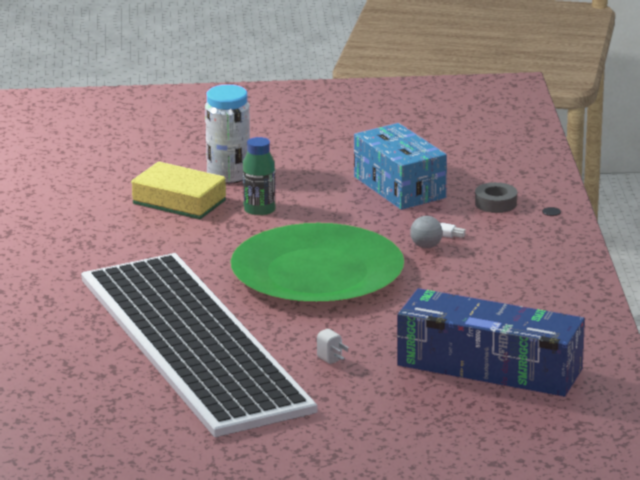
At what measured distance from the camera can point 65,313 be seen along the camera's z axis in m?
3.307

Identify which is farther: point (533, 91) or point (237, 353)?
point (533, 91)

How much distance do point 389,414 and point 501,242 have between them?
0.474 meters

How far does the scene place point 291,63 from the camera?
561.5 cm

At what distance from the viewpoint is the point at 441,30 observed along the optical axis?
14.924ft

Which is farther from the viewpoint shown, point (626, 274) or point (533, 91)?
point (626, 274)

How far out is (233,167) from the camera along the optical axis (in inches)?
142.83

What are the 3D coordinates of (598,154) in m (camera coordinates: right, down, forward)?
(0.502, -0.154, 4.763)

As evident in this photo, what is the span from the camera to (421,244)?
3.445 meters

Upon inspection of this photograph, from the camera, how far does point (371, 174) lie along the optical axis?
142.35 inches

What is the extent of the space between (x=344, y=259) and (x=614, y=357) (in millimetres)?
414

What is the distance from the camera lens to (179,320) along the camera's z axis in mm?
3252

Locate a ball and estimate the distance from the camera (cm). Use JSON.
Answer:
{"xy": [426, 232], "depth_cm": 343.6}

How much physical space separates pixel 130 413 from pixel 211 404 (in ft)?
0.318

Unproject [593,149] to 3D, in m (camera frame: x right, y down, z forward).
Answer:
(0.492, -0.163, 4.756)

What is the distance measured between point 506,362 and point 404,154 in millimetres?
529

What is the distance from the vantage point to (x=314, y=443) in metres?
3.020

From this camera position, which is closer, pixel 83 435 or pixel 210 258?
pixel 83 435
